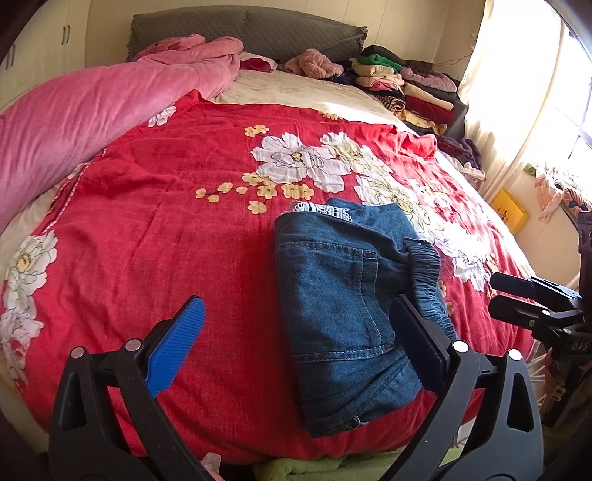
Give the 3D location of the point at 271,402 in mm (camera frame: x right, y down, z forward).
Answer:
(-18, 123, 135)

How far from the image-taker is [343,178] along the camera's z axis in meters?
0.346

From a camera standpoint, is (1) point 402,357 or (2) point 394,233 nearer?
(1) point 402,357

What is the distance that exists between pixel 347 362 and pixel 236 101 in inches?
29.70

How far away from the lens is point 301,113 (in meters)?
0.517

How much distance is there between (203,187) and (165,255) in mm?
116

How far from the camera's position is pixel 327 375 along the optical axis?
0.127 metres

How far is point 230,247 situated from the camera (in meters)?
0.225

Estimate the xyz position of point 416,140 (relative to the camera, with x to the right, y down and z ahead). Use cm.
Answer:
(34.2, -27.1, 53.8)

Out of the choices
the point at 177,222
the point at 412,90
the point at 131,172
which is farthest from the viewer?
the point at 412,90

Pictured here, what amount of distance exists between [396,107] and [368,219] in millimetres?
1620

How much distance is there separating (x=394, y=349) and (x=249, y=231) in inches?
7.24

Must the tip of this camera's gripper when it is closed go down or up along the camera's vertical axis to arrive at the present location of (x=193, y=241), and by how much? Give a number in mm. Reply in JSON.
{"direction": "up", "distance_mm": 30}

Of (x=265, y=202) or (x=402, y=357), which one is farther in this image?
(x=265, y=202)

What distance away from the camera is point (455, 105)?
1.370 metres

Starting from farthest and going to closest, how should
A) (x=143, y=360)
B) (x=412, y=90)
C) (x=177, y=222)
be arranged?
(x=412, y=90)
(x=177, y=222)
(x=143, y=360)

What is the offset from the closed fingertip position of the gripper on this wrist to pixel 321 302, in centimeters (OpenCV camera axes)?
(1.9, 1.4, 3.5)

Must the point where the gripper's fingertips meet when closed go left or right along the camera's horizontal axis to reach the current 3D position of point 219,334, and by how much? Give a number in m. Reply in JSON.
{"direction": "left", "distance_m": 0.060}

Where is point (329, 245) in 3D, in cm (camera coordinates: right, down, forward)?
(2.9, 0.8, 19.4)

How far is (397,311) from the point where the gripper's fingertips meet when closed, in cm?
6.0

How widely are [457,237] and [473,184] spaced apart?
1397 millimetres

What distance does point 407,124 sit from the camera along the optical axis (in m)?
1.480

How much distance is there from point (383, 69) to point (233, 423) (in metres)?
2.019

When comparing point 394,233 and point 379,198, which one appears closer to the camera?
point 394,233

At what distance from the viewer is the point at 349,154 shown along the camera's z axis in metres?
0.429

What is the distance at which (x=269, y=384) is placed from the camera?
145 millimetres

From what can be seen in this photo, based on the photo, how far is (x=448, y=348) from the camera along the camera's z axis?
62mm
